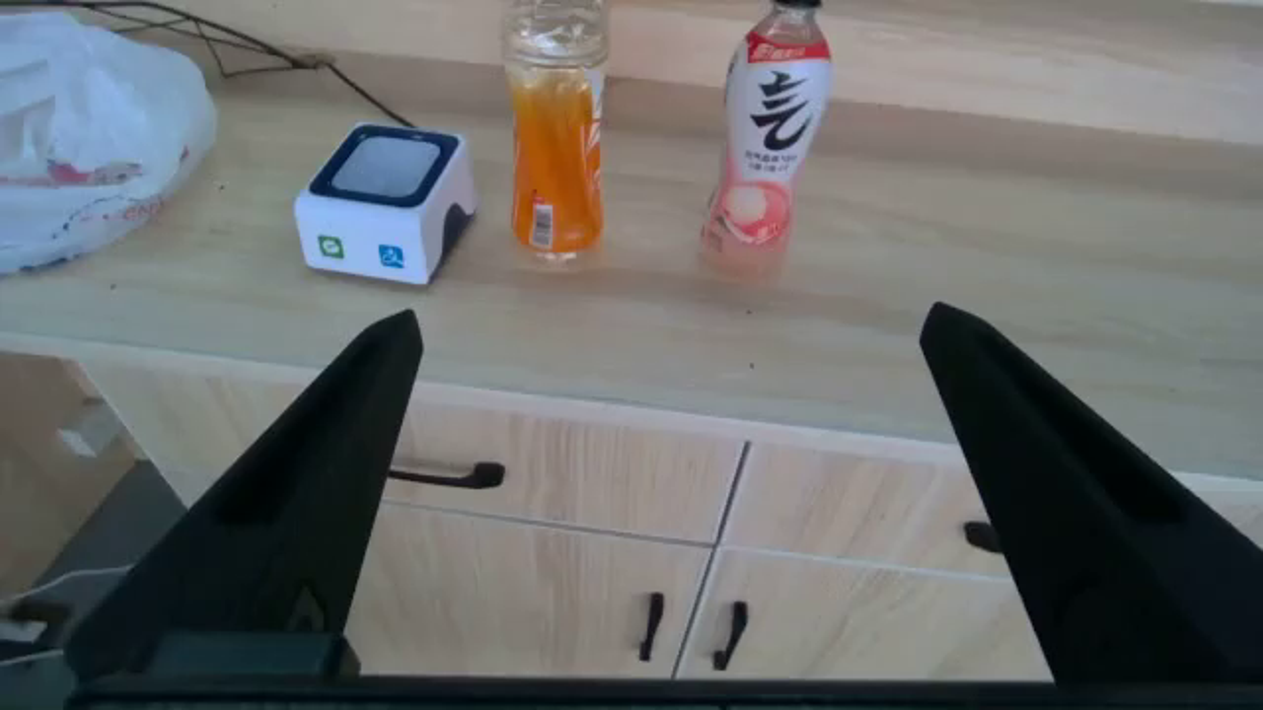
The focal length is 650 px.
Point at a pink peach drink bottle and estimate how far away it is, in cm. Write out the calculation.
Location: (768, 135)
Opposite edges: (726, 127), (814, 140)
Size in pixels = sqrt((814 - 726)^2 + (140 - 127)^2) = 89 px
Physical size: about 5.7 cm
Depth = focal length * physical size / size in pixels = 650 * 5.7 / 89 = 41.6 cm
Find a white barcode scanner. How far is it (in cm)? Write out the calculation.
Location: (385, 204)
Opposite edges: (307, 189), (473, 215)
Size in pixels = sqrt((473 - 307)^2 + (215 - 189)^2) = 168 px
Physical size: about 12.0 cm
Depth = focal length * physical size / size in pixels = 650 * 12.0 / 168 = 46.4 cm
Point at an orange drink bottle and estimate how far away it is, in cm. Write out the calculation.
Location: (553, 135)
Opposite edges: (516, 130), (600, 130)
Size in pixels = 600 - 516 = 84 px
Physical size: about 5.6 cm
Depth = focal length * physical size / size in pixels = 650 * 5.6 / 84 = 43.3 cm
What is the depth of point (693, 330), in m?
0.465
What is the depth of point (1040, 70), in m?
0.701
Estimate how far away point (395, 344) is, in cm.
11.0
